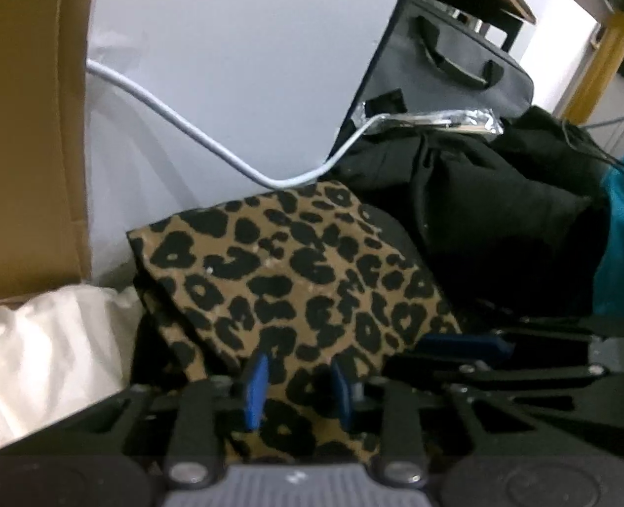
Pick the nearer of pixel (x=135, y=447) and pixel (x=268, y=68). pixel (x=135, y=447)
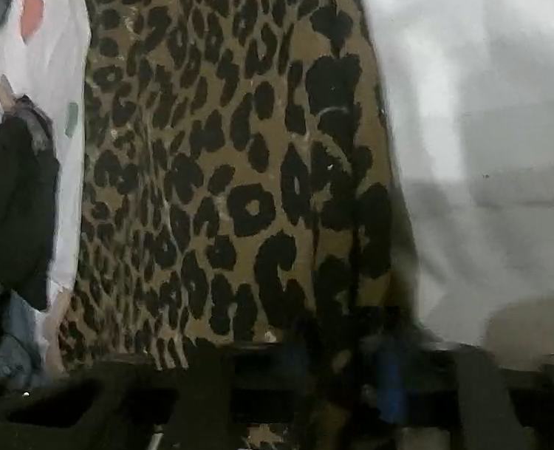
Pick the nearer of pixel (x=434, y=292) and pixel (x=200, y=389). pixel (x=200, y=389)
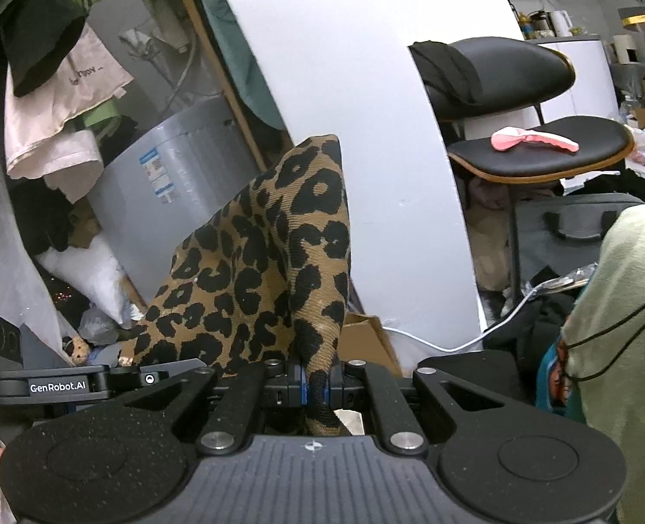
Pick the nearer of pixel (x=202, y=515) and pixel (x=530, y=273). pixel (x=202, y=515)
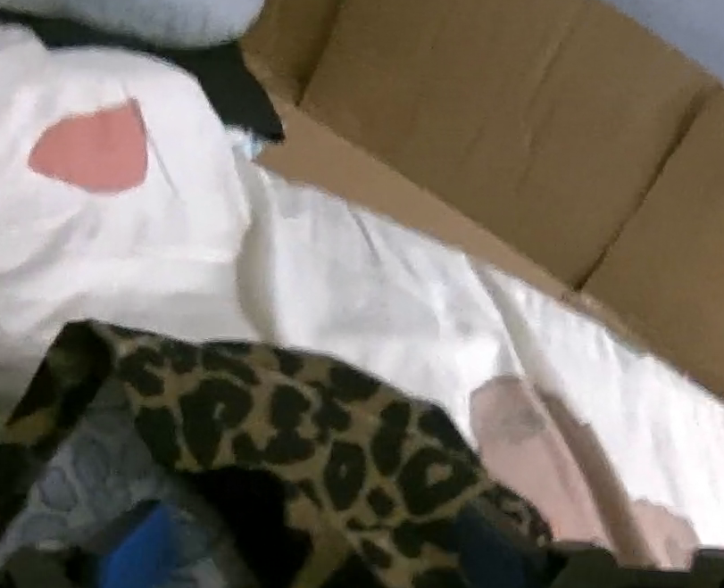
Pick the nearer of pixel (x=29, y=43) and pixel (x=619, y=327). pixel (x=29, y=43)
